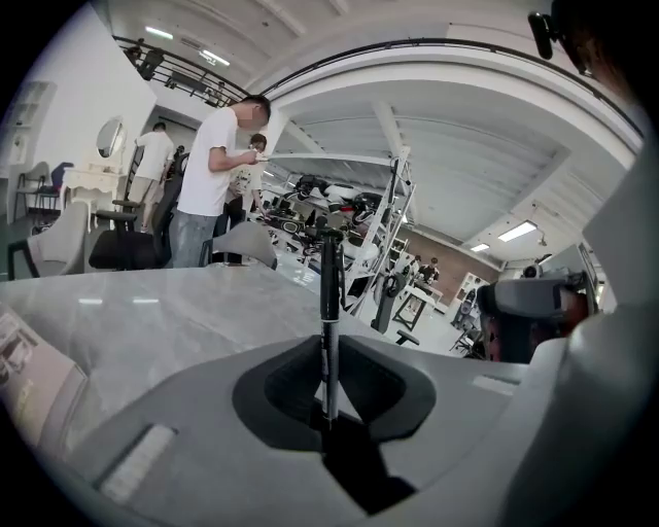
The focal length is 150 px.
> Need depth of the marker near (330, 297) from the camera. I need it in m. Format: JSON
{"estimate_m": 0.098}
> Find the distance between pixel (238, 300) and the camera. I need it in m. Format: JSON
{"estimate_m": 0.376}
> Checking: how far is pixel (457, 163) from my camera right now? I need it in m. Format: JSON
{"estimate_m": 1.704}
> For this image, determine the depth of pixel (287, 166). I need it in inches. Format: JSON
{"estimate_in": 80.3}
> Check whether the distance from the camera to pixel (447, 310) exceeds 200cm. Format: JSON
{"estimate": true}
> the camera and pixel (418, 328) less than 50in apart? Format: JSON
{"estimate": false}
